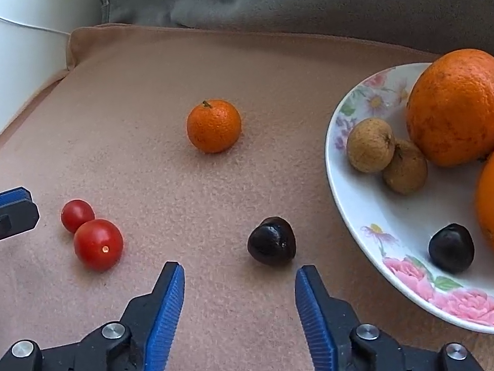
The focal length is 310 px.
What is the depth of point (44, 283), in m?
0.179
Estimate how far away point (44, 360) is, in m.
0.062
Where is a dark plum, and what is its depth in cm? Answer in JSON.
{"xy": [450, 248], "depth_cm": 11.7}
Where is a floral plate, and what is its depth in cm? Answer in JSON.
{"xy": [462, 304], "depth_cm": 9.7}
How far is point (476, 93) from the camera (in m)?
0.106
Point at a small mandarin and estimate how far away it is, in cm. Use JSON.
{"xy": [213, 125], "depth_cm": 19.5}
